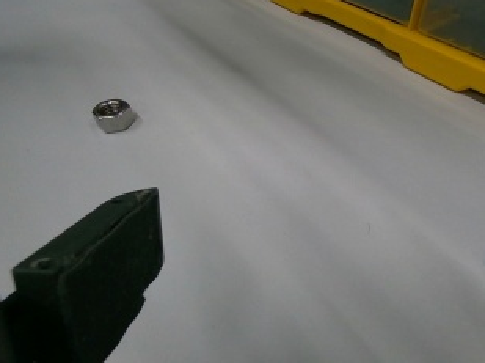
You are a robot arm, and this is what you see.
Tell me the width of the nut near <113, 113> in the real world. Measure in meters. Measured across, the nut near <113, 113> comes to 0.022 meters.
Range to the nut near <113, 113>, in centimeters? The estimated depth of the nut near <113, 113> from the camera is 21.7 centimeters.
